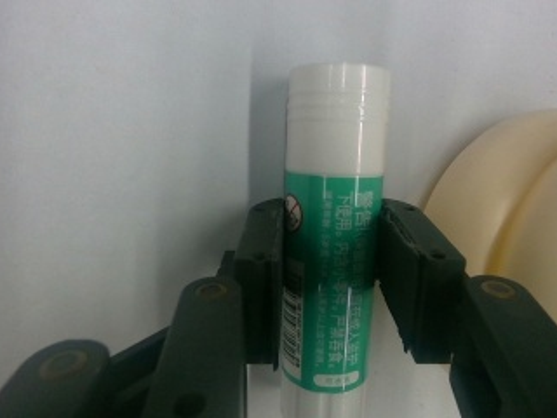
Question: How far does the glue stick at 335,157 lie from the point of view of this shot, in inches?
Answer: 3.2

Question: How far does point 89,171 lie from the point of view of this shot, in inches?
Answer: 3.6

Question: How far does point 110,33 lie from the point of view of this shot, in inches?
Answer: 3.4

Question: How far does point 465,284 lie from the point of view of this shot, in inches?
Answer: 2.6

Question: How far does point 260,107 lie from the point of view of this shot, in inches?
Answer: 4.0

